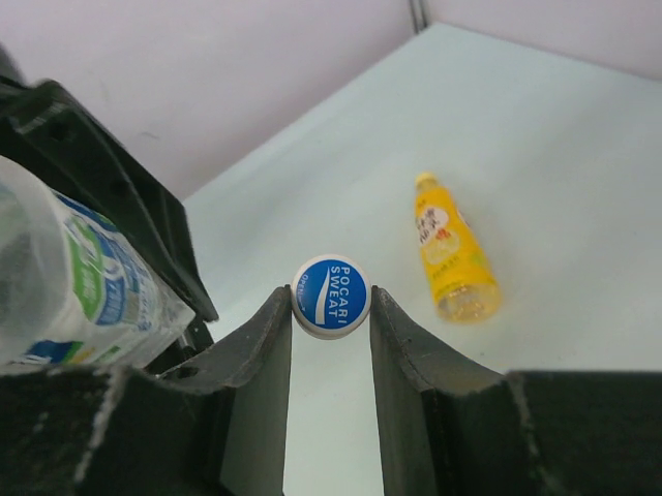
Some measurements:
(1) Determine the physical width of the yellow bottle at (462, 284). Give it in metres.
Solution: The real width of the yellow bottle at (462, 284) is roughly 0.059 metres.
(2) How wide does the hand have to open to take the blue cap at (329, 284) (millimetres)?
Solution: The real-world width of the blue cap at (329, 284) is close to 26 millimetres.
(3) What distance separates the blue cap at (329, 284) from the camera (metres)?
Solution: The camera is separated from the blue cap at (329, 284) by 0.136 metres.
